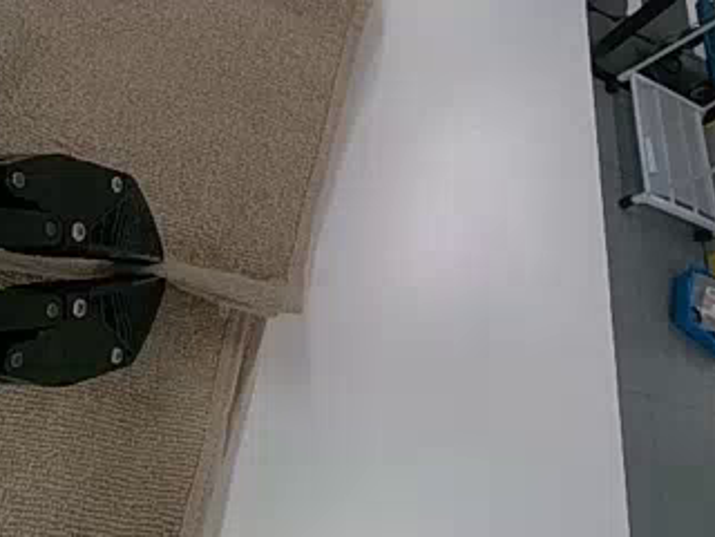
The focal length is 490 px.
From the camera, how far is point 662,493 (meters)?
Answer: 1.455
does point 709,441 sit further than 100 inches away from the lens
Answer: no
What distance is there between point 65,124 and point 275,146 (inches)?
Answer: 3.9
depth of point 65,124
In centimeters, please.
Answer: 21.3
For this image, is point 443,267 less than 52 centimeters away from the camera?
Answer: yes
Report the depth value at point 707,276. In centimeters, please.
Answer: 170.1
